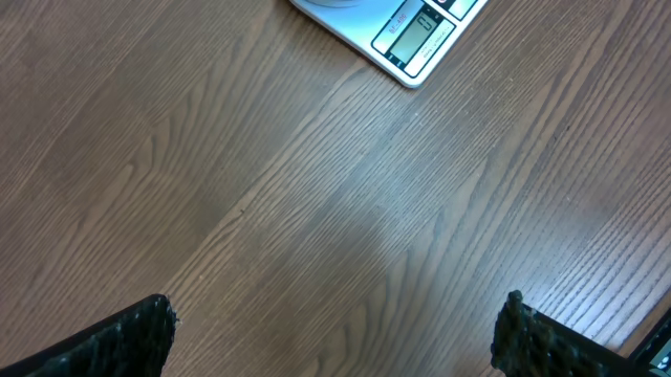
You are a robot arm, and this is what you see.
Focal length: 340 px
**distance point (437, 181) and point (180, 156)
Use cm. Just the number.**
27

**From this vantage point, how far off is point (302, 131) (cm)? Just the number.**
35

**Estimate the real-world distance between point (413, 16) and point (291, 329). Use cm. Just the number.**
33

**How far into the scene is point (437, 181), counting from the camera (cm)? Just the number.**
33

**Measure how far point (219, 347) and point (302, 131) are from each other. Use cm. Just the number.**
23

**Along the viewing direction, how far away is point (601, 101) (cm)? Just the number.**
32

